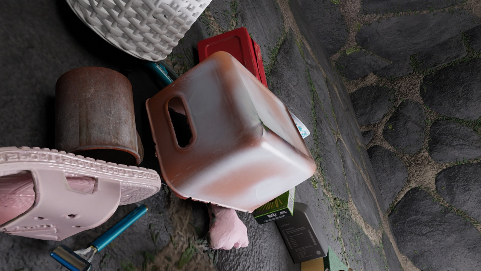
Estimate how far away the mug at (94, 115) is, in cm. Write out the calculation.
Edges: (100, 67), (100, 159)
Real size ≈ 11.2 cm
Size in the image = 159 − 67 = 92 px
Focal length ≈ 340 px
Depth = focal length × real size ÷ size in the image = 340 × 11.2 ÷ 92 = 41.4 cm
